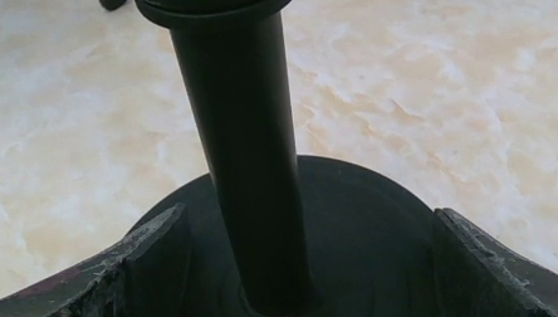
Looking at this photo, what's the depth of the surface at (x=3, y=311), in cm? 9 cm.
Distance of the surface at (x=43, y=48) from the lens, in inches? 16 in.
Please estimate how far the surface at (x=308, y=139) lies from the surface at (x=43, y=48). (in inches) 8 in.
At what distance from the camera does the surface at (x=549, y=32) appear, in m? 0.39 m.
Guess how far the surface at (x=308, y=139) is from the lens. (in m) 0.34 m.
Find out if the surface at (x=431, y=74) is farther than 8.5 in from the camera Yes.
